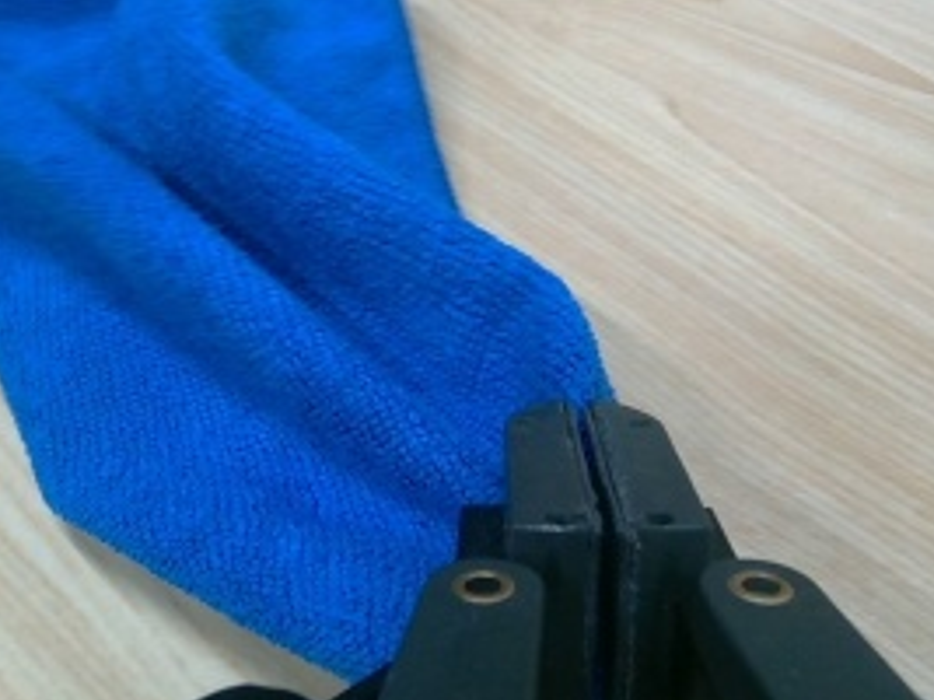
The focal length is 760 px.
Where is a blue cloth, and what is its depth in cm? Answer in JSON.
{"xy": [162, 232], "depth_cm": 14.7}
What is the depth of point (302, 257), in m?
0.154
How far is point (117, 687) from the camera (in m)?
0.129
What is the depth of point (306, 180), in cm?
15.0
